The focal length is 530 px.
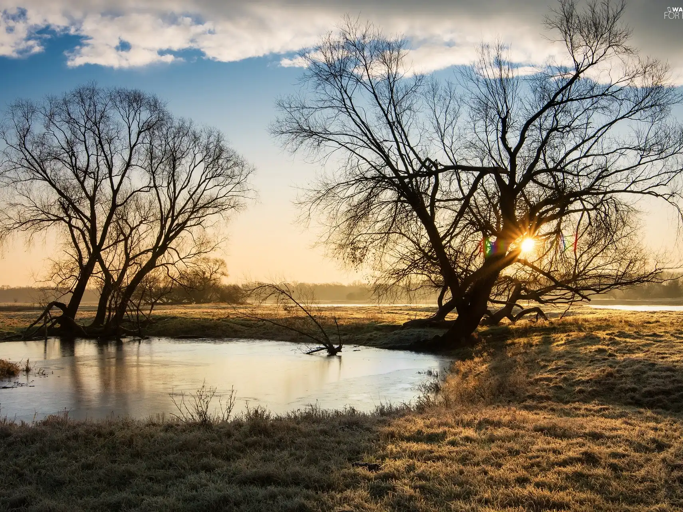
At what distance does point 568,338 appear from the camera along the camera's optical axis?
1793 centimetres

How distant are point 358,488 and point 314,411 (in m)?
3.92

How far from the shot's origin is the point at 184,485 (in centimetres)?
550

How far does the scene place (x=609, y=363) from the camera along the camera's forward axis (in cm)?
1261

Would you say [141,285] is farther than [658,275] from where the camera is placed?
Yes

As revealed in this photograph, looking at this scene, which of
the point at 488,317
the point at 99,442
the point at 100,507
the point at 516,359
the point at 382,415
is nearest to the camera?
the point at 100,507

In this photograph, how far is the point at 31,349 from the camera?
924 inches

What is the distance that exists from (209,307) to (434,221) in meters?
38.7

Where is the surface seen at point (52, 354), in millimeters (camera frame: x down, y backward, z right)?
(4012, -21489, -11746)

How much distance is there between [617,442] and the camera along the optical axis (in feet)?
22.6

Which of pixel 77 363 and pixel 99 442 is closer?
pixel 99 442

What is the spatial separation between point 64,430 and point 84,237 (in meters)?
23.0

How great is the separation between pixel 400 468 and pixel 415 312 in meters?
38.4

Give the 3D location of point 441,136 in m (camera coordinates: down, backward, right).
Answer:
(-4.57, -20.28, 3.81)

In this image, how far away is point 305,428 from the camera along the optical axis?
768 centimetres

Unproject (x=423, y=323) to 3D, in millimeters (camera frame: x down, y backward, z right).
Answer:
(3319, -25942, 3992)

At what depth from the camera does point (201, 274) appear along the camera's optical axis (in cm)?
2888

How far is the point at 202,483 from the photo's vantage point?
18.2ft

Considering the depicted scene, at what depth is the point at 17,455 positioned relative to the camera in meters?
6.58

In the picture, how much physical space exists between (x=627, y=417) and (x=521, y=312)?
15696mm

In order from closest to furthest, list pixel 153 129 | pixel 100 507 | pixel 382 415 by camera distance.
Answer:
pixel 100 507 → pixel 382 415 → pixel 153 129

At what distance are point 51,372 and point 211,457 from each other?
12.7 m

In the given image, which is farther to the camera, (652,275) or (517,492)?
(652,275)
